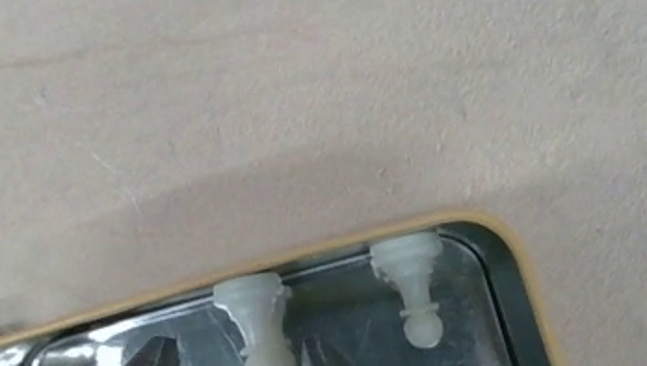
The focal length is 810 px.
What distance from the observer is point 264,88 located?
200mm

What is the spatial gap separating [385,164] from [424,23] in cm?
3.5

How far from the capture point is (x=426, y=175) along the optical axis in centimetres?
19.4

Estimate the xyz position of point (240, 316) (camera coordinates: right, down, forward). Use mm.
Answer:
(-18, 30, 176)

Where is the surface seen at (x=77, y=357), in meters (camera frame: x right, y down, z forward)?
(-0.060, 0.042, 0.189)

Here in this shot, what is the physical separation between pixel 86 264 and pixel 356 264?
0.067 metres

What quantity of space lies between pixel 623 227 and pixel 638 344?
2.6 centimetres

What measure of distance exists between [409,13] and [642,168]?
0.064 metres

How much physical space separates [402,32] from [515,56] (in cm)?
2.7

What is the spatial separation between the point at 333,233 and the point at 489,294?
3.8cm

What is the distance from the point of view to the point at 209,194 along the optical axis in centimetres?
19.6

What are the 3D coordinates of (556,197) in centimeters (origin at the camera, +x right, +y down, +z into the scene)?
(5.3, 0.4, 19.1)

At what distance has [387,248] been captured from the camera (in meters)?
0.176

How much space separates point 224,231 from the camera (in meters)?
0.195

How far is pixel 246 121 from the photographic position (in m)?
0.199

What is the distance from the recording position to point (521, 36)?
0.648 feet

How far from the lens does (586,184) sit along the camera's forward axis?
0.191 metres

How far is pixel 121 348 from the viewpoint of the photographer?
18.9 centimetres

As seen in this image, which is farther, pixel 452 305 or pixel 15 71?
pixel 15 71
